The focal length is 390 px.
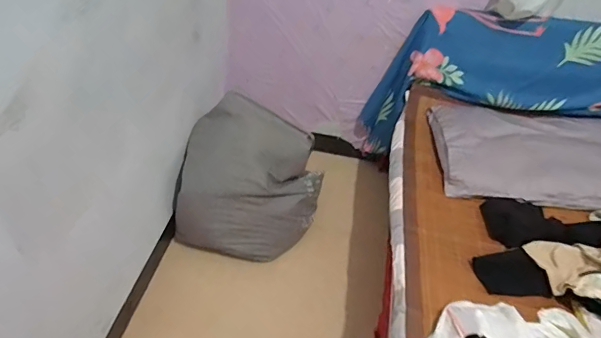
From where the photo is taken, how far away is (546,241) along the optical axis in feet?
4.085

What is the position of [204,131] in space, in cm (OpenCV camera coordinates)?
(-40.4, -15.4, 158.7)

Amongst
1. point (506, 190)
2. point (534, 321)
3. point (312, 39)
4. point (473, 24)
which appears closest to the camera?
point (534, 321)

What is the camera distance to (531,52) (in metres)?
1.595

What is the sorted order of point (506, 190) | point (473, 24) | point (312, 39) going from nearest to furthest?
point (506, 190) < point (473, 24) < point (312, 39)

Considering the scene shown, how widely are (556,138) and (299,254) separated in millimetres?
1057

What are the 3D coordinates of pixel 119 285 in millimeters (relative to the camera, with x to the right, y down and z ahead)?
(-593, 381, 1199)

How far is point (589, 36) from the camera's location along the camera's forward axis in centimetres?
155.5

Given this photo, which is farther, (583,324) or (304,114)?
(304,114)

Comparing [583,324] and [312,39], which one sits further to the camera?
[312,39]

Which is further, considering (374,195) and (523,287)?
(374,195)

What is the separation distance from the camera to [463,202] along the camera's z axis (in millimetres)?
1408

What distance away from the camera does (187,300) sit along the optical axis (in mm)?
1424

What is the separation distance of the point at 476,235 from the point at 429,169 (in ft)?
0.979

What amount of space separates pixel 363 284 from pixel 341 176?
621 mm

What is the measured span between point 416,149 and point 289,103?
719mm

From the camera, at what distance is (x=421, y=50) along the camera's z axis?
1662mm

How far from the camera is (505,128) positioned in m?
1.610

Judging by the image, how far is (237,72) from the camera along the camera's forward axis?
6.341 ft

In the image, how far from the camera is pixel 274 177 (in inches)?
59.90

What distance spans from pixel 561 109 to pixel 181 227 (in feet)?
5.110

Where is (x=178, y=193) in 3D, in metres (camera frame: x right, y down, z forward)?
(-0.485, 0.097, 1.486)

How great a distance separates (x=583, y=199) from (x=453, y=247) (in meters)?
0.522
